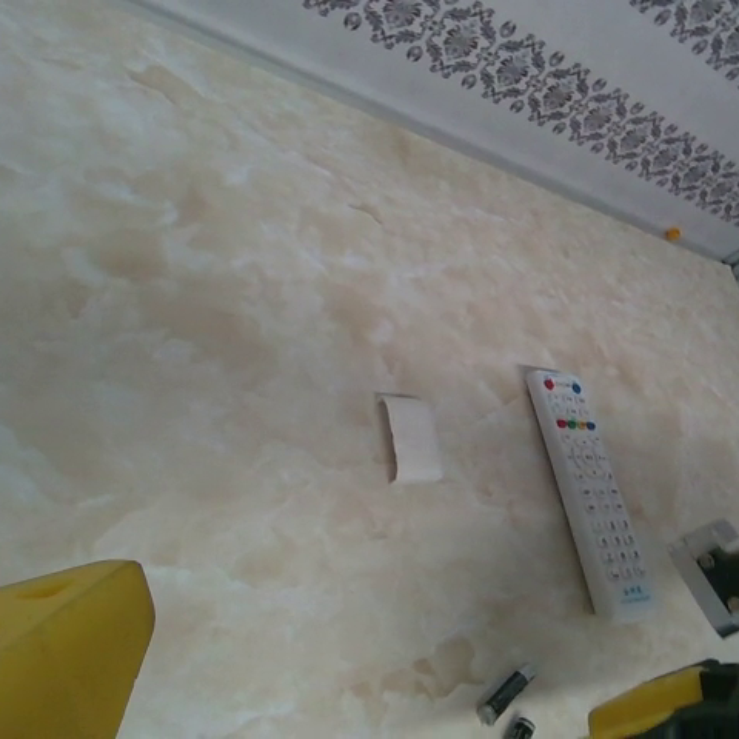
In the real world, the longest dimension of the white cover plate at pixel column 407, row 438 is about fifty-six millimetres.
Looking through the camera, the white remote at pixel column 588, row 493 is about four hundred seventeen millimetres away.
